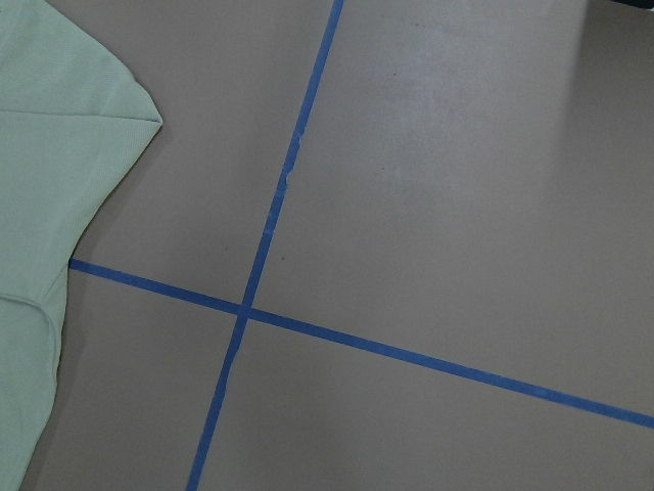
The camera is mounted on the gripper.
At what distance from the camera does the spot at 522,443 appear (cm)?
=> 42.1
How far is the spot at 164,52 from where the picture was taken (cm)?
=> 47.6
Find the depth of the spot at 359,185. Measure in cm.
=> 45.5
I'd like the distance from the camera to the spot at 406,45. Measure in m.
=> 0.476
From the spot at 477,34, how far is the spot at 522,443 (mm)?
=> 395
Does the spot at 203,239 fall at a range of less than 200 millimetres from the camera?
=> nope
